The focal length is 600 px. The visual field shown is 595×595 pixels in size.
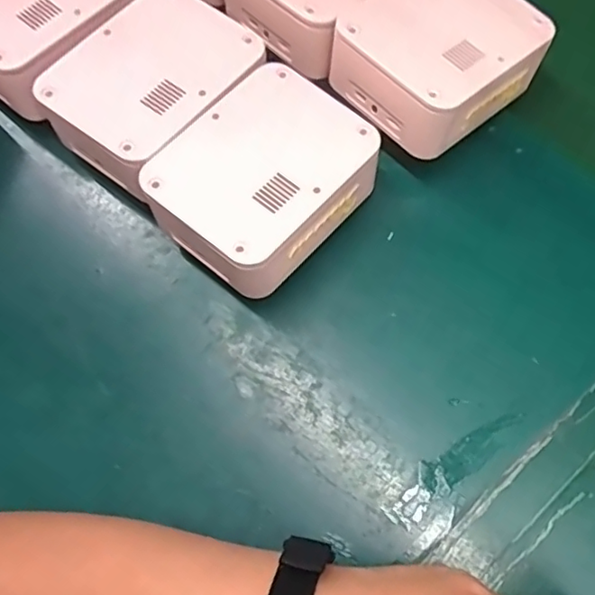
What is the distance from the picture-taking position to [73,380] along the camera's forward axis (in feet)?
1.337

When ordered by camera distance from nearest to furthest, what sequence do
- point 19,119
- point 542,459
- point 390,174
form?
point 542,459 → point 390,174 → point 19,119

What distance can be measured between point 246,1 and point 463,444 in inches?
12.88

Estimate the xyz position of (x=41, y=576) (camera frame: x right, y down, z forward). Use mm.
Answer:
(-118, 130, 274)

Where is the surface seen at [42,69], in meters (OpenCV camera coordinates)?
(-0.158, -0.140, 0.420)

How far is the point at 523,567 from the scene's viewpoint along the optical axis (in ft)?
1.060

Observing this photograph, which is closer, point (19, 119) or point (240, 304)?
point (240, 304)

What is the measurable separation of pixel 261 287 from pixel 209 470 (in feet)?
0.388

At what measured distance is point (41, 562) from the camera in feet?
0.917

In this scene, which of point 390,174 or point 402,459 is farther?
point 390,174

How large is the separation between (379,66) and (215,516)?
0.951 ft

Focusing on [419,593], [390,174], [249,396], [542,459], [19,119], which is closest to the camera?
[419,593]

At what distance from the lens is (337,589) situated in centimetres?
26.7

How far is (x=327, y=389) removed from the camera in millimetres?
380

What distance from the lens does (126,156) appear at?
38.6cm

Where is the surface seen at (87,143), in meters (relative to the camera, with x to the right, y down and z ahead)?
(-0.135, -0.097, 0.424)

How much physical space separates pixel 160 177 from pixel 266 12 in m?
0.144

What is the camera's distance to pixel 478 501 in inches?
13.45

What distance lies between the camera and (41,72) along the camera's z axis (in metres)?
0.419

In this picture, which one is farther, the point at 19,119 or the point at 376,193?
the point at 19,119

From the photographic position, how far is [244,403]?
382 mm

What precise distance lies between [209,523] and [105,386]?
115 mm

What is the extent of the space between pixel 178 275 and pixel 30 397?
0.130 m
